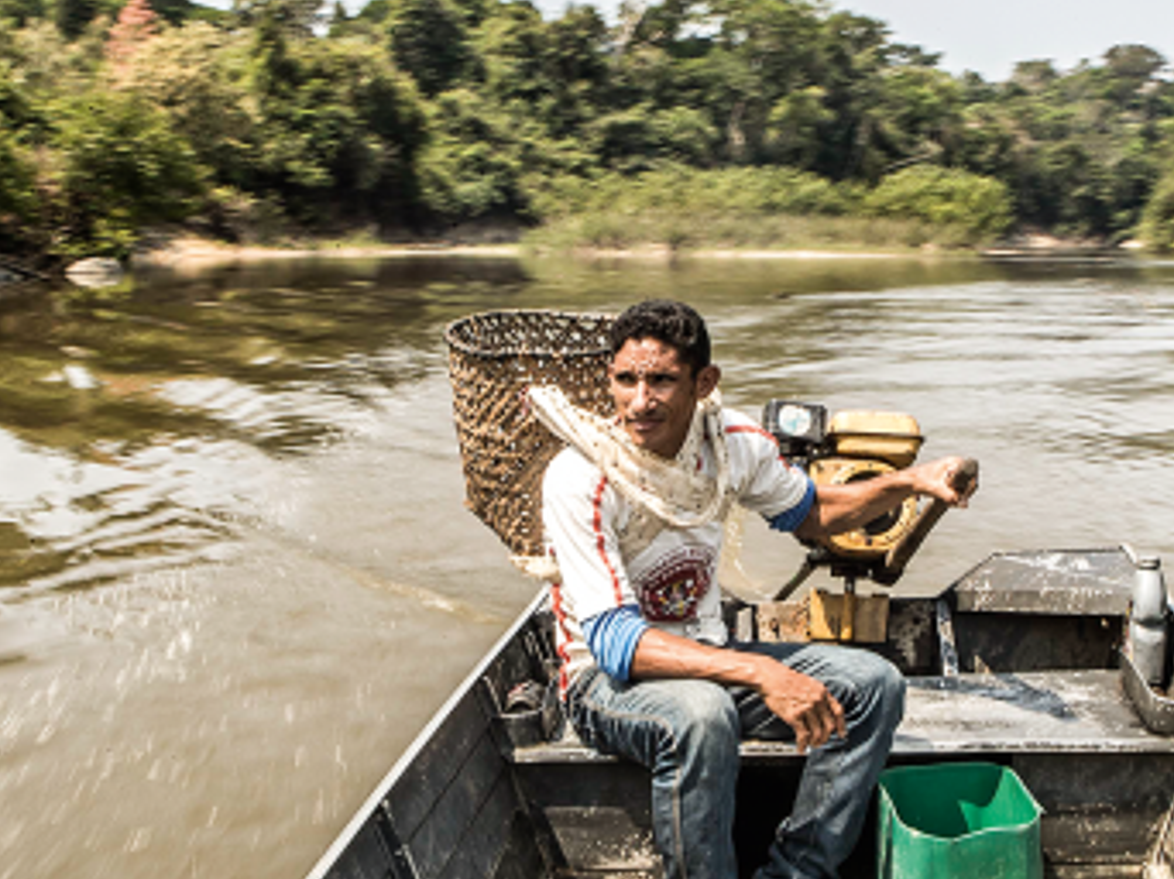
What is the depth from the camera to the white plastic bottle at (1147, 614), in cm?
314.6
